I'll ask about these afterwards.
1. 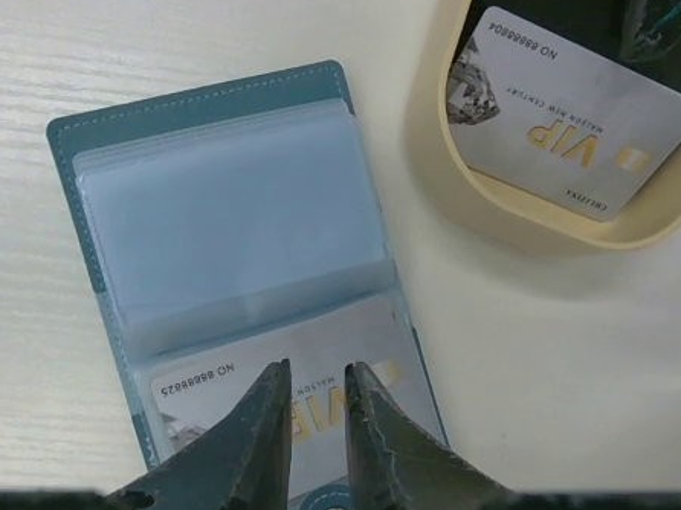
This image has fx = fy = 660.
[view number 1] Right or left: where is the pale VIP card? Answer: right
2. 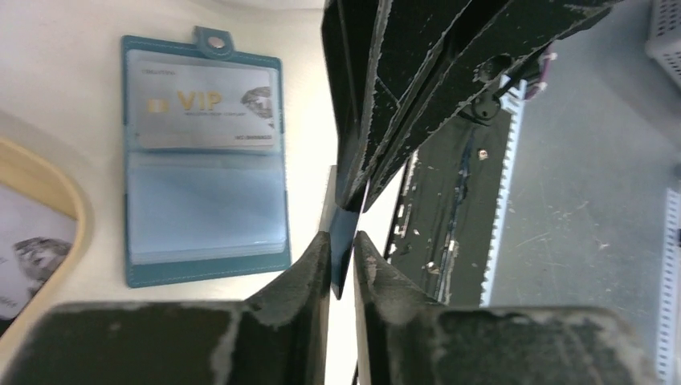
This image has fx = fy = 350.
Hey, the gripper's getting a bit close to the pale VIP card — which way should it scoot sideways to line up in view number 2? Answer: left
